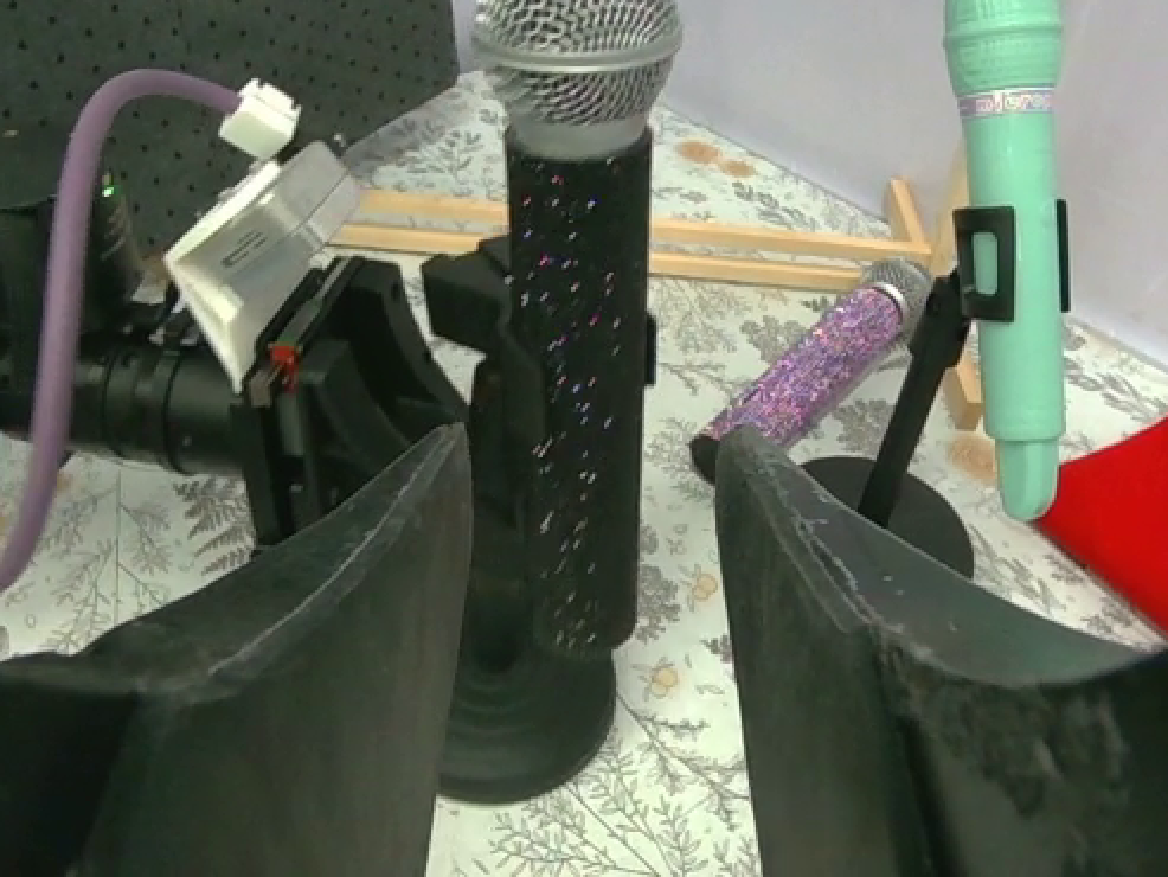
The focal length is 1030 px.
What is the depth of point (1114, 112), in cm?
68.4
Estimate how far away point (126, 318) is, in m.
0.360
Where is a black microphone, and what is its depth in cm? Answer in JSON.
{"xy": [576, 5], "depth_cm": 22.7}
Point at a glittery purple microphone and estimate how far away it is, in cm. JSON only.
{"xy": [856, 333], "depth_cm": 63.6}
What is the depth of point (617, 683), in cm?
46.7
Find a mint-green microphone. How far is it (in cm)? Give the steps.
Location: (1003, 5)
Endpoints: (960, 225), (1059, 224)
Apparent span = √((1059 − 960)² + (225 − 224)²) = 99 px
Real span ≈ 3.7 cm
Distance = focal length × real span ÷ apparent span = 1030 × 3.7 ÷ 99 = 38.5 cm
